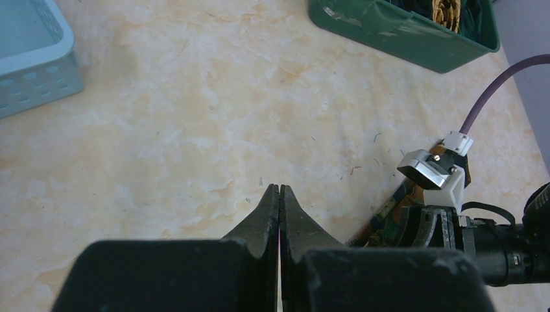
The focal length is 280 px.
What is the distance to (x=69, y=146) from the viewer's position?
0.251m

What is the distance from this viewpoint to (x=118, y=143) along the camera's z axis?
26.8cm

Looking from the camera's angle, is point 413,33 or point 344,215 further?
point 413,33

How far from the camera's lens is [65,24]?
19.7cm

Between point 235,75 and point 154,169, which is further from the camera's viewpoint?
point 235,75

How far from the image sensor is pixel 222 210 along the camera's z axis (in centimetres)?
28.9

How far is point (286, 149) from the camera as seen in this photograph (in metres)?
0.336

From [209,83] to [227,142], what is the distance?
0.072m

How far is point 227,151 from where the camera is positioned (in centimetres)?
30.7

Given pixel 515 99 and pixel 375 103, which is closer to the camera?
pixel 375 103

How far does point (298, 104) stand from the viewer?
0.360m

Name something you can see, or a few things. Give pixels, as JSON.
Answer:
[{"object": "tie", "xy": [389, 208]}]

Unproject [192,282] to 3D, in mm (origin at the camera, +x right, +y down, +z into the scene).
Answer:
(-9, 14, 30)

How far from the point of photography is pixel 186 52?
31.9 cm

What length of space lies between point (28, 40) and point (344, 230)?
0.379 meters

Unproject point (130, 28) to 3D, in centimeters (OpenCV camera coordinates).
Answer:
(-16.2, -13.8, 30.1)

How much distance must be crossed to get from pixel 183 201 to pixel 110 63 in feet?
0.525

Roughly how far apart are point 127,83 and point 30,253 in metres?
0.171
